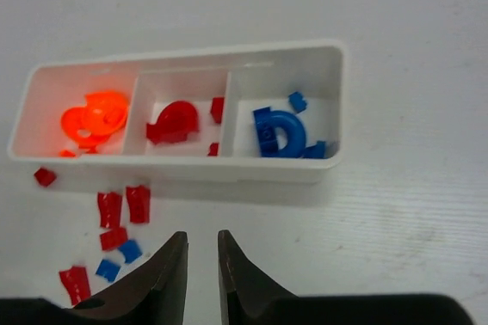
Imagine a barrier running down the left edge of the frame. Which would be nearer to it sideways, the small blue plastic brick seen at (129, 248) or the small blue lego brick seen at (297, 101)?
Answer: the small blue plastic brick
Scanning the image like a line of Arabic text, which would you come to first, the small blue plastic brick seen at (129, 248) or the small blue lego brick seen at (297, 101)?
Answer: the small blue lego brick
